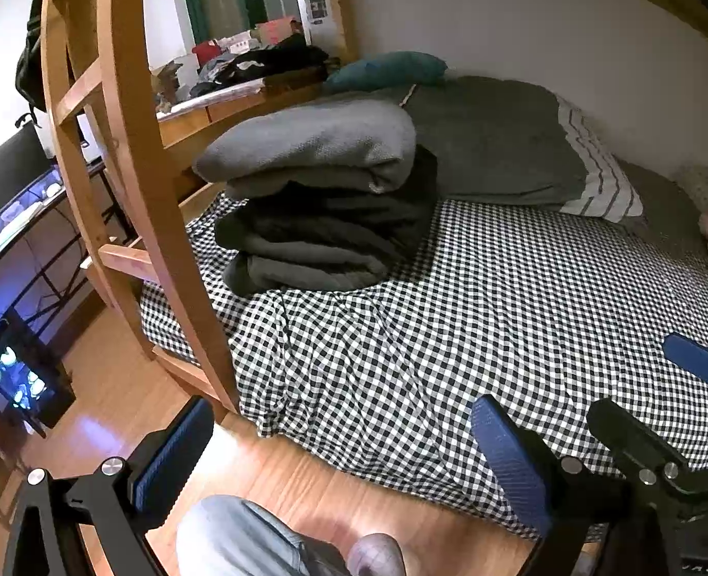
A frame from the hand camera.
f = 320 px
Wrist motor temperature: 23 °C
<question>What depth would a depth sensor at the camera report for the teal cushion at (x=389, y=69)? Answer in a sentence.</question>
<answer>The teal cushion at (x=389, y=69) sits about 89.7 cm away.</answer>
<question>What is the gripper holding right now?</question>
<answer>Nothing, the grippers are empty.</answer>
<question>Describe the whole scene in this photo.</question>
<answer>This is a bedroom with a wooden bed that has a checkered sheet, a striped-edge pillow and a stack of folded grey and dark blankets. A wooden ladder stands at the left, with a desk and a glowing computer case behind it. Black gripper arms with blue pads reach in at the bottom, near a person's leg and foot.</answer>
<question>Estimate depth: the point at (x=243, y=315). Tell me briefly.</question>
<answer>47.7 cm from the camera.</answer>
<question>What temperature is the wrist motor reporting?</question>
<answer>The wrist motor is reporting 23 °C.</answer>
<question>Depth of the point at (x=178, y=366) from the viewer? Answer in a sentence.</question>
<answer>The depth is 57.3 cm.</answer>
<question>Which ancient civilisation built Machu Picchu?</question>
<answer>Machu Picchu was built by the Inca.</answer>
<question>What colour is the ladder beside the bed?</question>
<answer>The ladder is an orange-brown wood colour.</answer>
